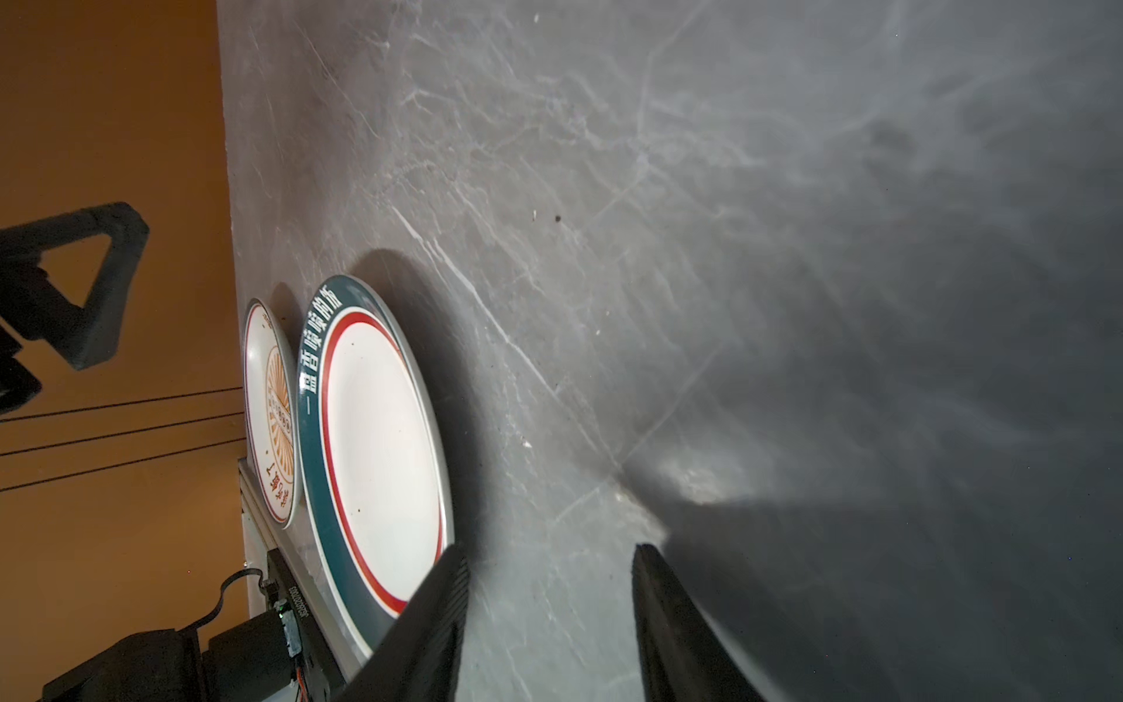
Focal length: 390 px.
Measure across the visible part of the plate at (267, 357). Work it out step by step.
True span ≈ 18.0 cm
Opposite edges: (264, 304), (277, 521)
Span in the image = √((277 − 264)² + (521 − 304)²) = 217 px
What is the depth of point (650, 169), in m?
0.10
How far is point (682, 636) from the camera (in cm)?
6.5
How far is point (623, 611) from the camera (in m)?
0.11
